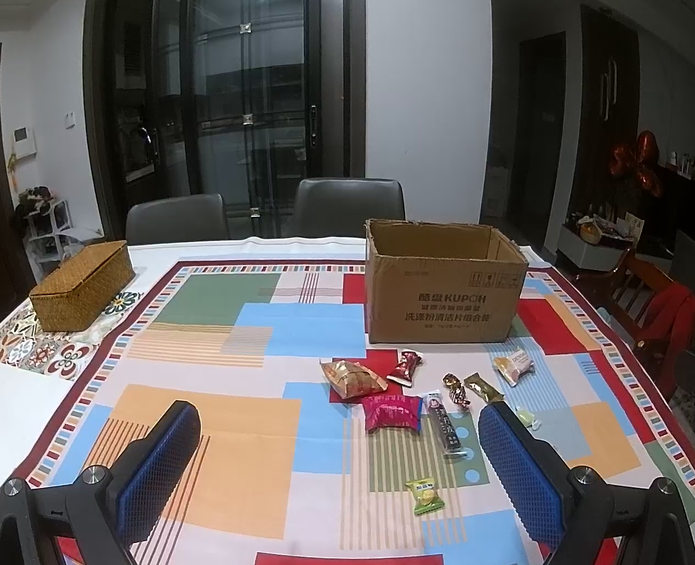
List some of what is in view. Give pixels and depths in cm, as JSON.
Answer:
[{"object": "closed woven basket", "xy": [82, 285], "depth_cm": 52.3}, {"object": "pink packet", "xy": [393, 412], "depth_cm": 36.3}]

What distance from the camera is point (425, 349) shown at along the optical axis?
503 mm

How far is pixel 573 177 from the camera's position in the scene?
2.17 meters

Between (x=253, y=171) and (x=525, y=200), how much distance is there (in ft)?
9.17

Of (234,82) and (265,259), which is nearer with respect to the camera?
(265,259)

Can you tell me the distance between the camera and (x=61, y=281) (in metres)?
0.52

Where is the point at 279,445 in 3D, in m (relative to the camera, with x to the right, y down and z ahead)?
(-0.078, 0.185, 0.348)

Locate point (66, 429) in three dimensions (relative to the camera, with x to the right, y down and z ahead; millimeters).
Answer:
(-399, 200, 320)

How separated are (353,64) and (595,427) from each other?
5.079 ft

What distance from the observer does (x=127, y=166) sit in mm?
1760

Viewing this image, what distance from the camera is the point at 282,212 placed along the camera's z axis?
177.2cm

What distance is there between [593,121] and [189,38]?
2.76 meters

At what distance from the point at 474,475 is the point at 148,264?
0.87 metres

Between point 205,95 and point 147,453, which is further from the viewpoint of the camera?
point 205,95

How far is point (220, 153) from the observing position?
1607mm

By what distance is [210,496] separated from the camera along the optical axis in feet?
0.92

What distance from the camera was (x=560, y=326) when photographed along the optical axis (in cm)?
55.2

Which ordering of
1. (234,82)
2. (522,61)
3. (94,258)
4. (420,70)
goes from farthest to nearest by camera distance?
(522,61) > (234,82) > (420,70) > (94,258)
